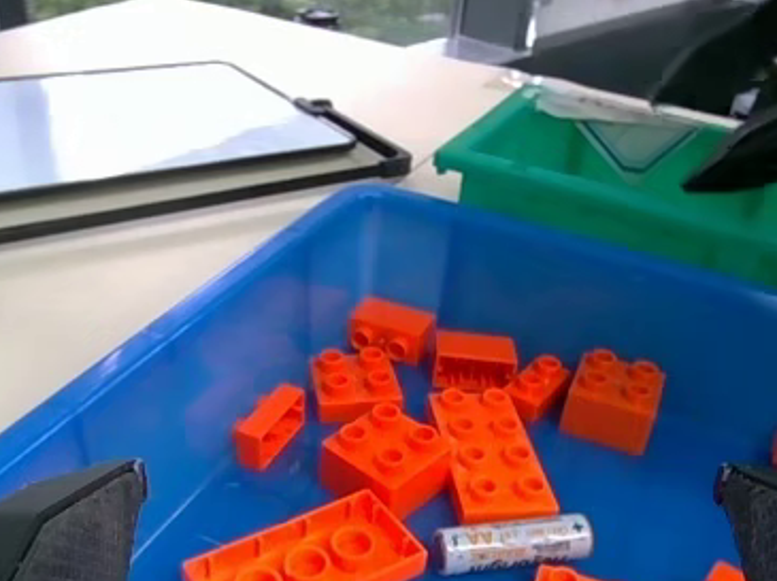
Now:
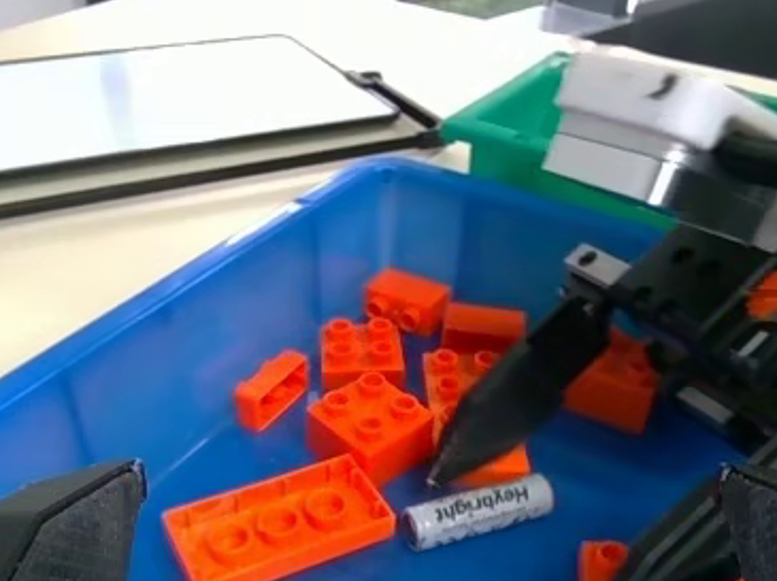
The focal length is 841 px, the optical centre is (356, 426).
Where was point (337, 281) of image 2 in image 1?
[324, 312]
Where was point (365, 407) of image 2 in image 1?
[382, 439]
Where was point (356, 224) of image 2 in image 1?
[343, 253]
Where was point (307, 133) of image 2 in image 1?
[261, 160]
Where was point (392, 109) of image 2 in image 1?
[348, 138]
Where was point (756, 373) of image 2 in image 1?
moved
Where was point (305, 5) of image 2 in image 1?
[237, 32]
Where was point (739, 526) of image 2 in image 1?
on the gripper
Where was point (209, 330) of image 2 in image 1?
[213, 366]
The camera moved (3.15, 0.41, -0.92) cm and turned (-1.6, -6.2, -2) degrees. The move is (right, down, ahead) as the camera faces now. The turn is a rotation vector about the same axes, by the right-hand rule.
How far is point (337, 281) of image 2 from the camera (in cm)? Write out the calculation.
In image 1: (324, 312)
Lens distortion: small
Corrected for the turn = (324, 312) rotated by (1.6, 6.2, 2) degrees = (420, 288)
Disparity in x = 420 - 337 = 83 px
Pixels from centre = 420 - 356 = 64 px
Depth = (focal length · move right - pixels from centre · move ahead) / disparity = (841 · 3.15 - 64 · (-0.92)) / 83 = (2649.15 - (-58.88)) / 83 = 2708.03 / 83 = 32.6 cm
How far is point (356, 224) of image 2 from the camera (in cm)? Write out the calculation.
In image 1: (343, 253)
Lens distortion: small
Corrected for the turn = (343, 253) rotated by (1.6, 6.2, 2) degrees = (441, 229)
Disparity in x = 441 - 356 = 85 px
Pixels from centre = 441 - 356 = 85 px
Depth = (focal length · move right - pixels from centre · move ahead) / disparity = (841 · 3.15 - 85 · (-0.92)) / 85 = (2649.15 - (-78.2)) / 85 = 2727.35 / 85 = 32.1 cm
